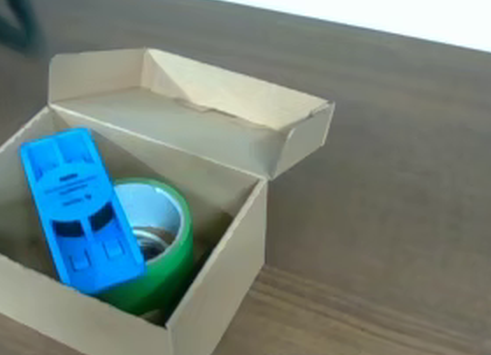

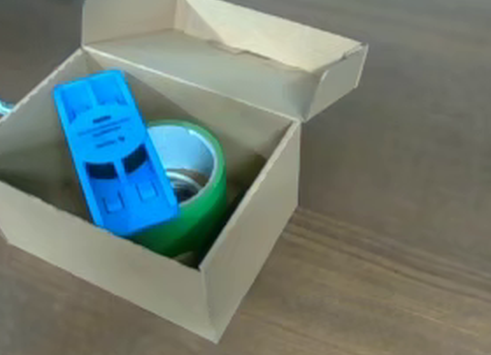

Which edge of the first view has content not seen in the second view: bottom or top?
top
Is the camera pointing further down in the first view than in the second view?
no
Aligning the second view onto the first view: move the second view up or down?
down
